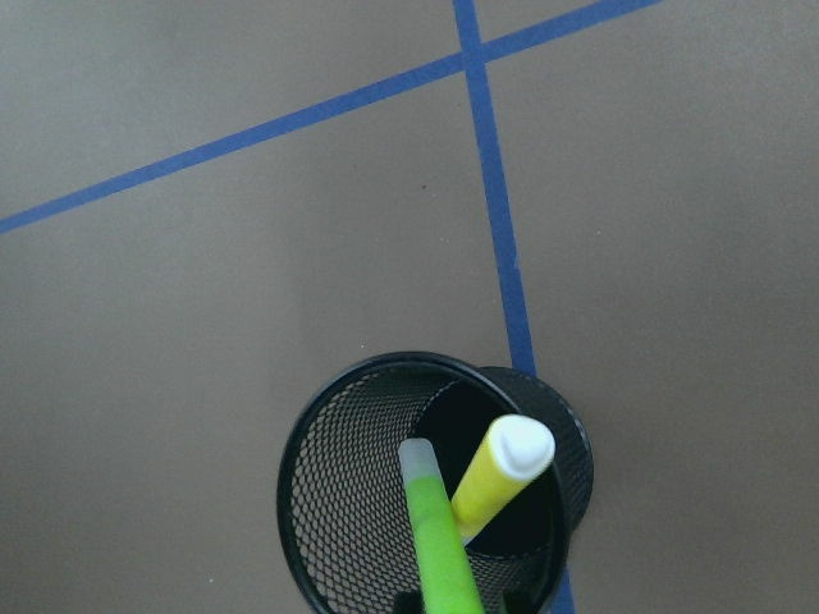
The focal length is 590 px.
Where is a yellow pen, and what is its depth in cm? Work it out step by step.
Location: (502, 475)
Edge pixels: (476, 453), (517, 494)
Apparent size = √((517 − 476)² + (494 − 453)²) = 58 px
Actual size ≈ 1.3 cm
Distance from the camera = focal length × actual size ÷ apparent size = 590 × 1.3 ÷ 58 = 13.2 cm
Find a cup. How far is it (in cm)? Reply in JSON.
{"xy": [328, 512], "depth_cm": 21.0}
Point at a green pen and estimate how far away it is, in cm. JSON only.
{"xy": [440, 544], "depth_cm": 16.4}
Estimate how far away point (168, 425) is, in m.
0.333
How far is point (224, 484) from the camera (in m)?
0.314
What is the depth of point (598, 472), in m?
0.242
